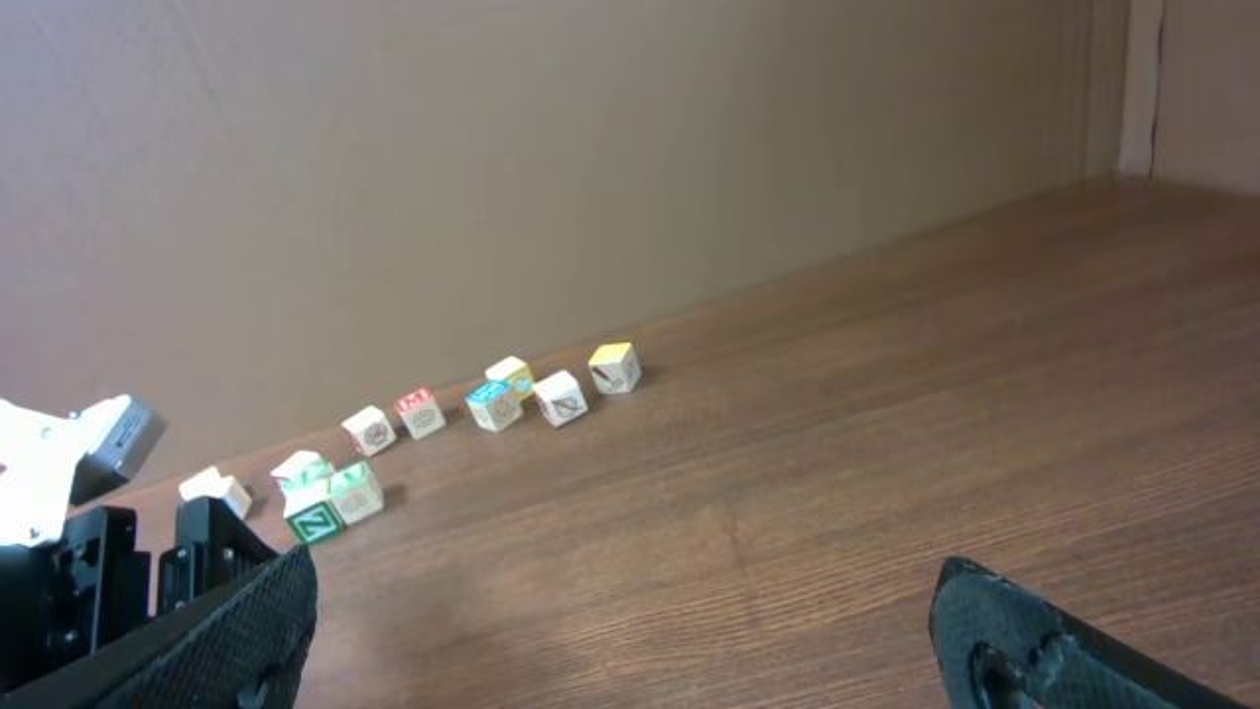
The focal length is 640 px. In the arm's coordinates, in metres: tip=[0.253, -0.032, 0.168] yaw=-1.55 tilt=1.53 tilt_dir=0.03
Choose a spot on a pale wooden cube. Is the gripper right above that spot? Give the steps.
Pale wooden cube: pixel (562, 402)
Going straight down, the gripper lands: below the image
Error right in the image ≈ -0.102 m
Error up in the image ≈ 0.365 m
Image right, in the arm's axes = (cos(yaw), sin(yaw)) = (cos(-1.55), sin(-1.55)) = (0.021, -1.000)
Image up, in the arm's axes = (-sin(yaw), cos(yaw)) = (1.000, 0.021)
Move = error right × image right + error up × image up = -0.102 × (0.021, -1.000) + 0.365 × (1.000, 0.021) = (0.363, 0.110) m
New position = tip + move = (0.253, -0.032) + (0.363, 0.110) = (0.616, 0.078) m
Length of the move = √(0.363² + 0.110²) = 0.379 m
Lined up (within 0.02 m)? 0.379 ≥ 0.02, so no
